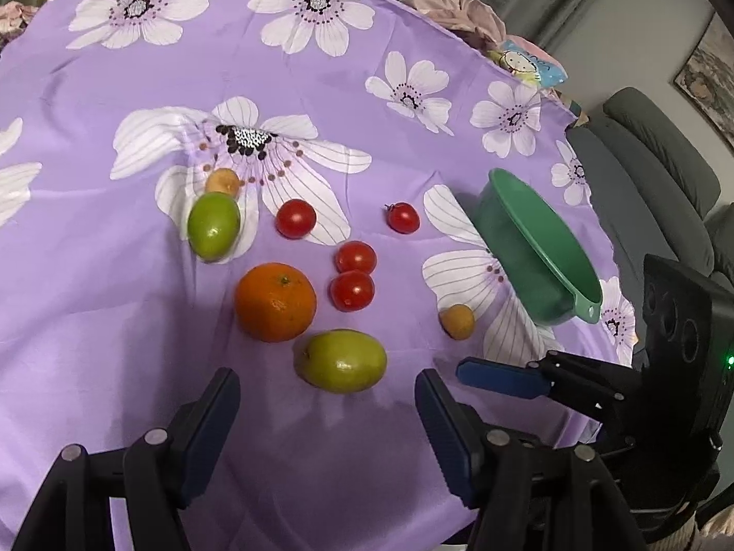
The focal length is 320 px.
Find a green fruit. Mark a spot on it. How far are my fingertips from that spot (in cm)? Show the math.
Where the fingertips would meet: at (331, 375), depth ≈ 13.1 cm
Green fruit: at (340, 361), depth ≈ 15.1 cm
Ahead = object depth − fingertip depth = 15.1 − 13.1 = 2.0 cm
Right of the fingertips ≈ 0.4 cm
Down from the fingertips ≈ -0.1 cm
Distance = √(ahead² + right² + down²) = √(2.0² + 0.4² + (-0.1)²) = 2.0 cm
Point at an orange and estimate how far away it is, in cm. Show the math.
Position in the image: (274, 296)
Opposite edges: (234, 302), (316, 302)
Span in the image = 316 − 234 = 82 px
Physical span ≈ 4.2 cm
Distance = focal length × physical span ÷ span in the image = 320 × 4.2 ÷ 82 = 16.4 cm
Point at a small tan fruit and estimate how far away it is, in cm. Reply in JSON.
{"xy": [458, 319], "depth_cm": 22.6}
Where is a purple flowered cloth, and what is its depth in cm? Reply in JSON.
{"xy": [156, 72], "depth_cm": 28.2}
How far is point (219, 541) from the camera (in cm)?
8.5
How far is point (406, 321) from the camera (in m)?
0.226
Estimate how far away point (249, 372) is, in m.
0.157
